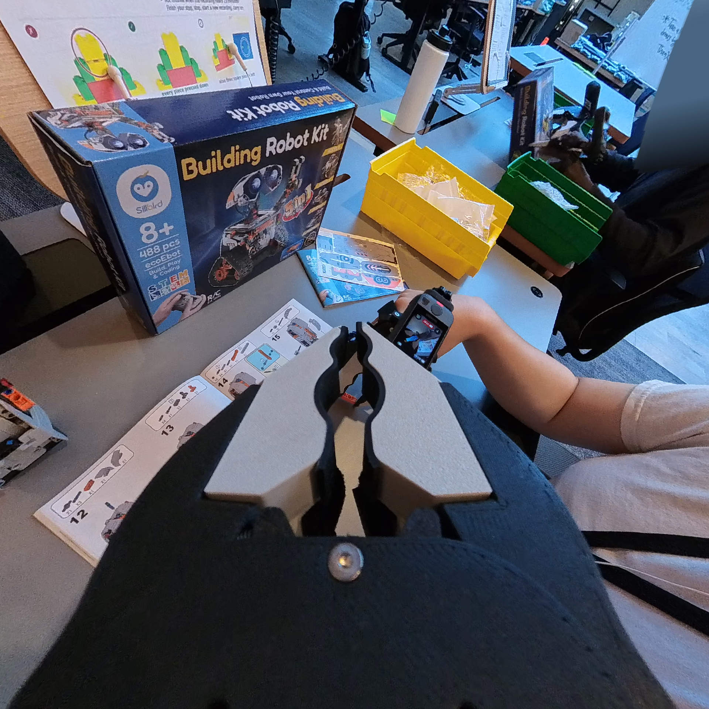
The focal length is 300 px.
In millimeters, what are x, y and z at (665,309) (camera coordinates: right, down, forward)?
(1021, -149, 977)

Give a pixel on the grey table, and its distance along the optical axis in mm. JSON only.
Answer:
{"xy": [57, 368], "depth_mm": 328}

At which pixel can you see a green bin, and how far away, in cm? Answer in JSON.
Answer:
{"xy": [552, 218], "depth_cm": 72.6}

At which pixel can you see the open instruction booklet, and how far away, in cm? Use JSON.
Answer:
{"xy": [161, 430], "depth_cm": 31.9}

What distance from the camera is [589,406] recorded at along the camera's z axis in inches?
15.67

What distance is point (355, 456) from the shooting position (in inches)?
15.10

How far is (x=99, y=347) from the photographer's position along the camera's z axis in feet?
1.153

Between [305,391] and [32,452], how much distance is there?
1.072ft

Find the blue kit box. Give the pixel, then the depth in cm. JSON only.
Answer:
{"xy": [199, 199], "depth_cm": 28.4}

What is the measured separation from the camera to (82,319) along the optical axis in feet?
1.184

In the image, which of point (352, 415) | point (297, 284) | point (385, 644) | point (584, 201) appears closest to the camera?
point (385, 644)

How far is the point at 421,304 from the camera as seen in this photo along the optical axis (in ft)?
0.890

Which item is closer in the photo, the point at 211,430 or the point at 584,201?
the point at 211,430

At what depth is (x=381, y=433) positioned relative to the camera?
0.257 feet

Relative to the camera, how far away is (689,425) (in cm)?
31.8

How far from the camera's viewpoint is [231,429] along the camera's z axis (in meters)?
0.080

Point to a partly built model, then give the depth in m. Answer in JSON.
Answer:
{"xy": [23, 430], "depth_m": 0.238}

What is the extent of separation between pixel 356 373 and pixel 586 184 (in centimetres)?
94.2

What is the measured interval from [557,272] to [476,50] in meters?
4.948

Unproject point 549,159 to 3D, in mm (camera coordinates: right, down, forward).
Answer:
(562, -562, 856)

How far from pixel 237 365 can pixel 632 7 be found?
23.348 ft

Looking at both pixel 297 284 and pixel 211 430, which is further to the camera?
pixel 297 284
